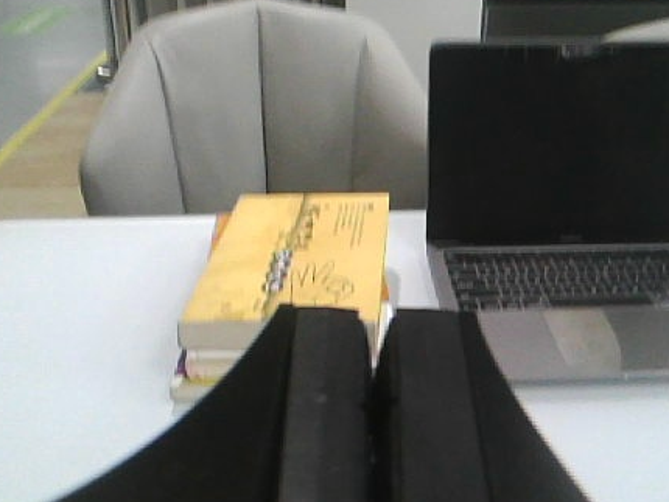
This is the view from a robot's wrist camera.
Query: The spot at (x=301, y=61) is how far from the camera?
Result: Around 107.0 cm
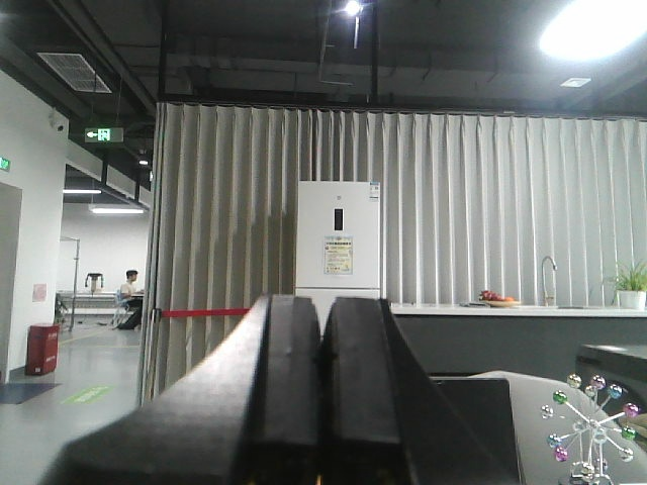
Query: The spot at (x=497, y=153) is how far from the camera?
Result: Around 443.5 cm
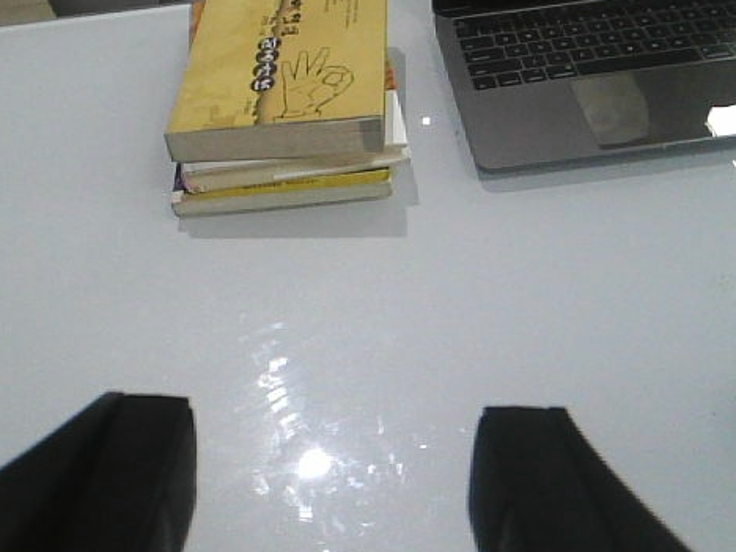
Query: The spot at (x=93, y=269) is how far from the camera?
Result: Around 51.1 cm
